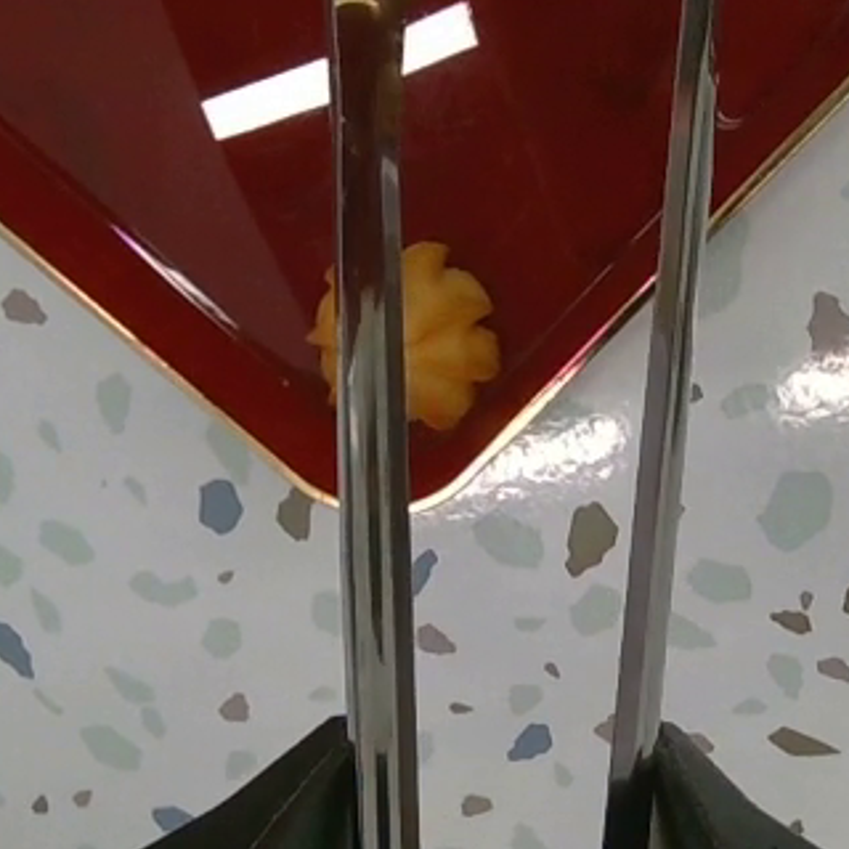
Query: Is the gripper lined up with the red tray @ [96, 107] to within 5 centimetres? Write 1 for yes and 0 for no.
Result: 0
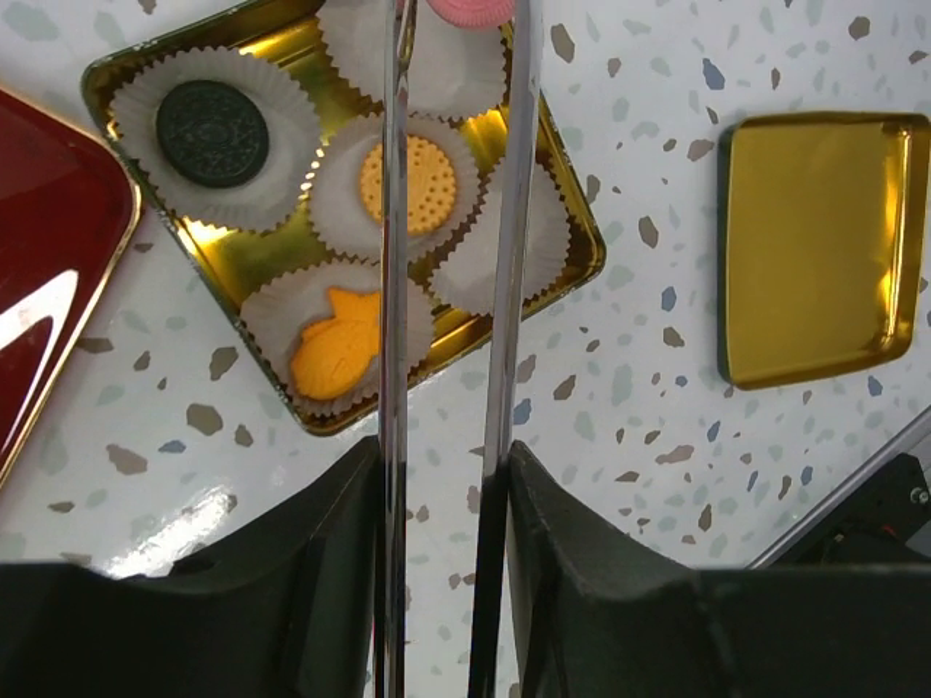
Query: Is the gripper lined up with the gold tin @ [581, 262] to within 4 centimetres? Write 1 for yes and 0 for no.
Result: 0
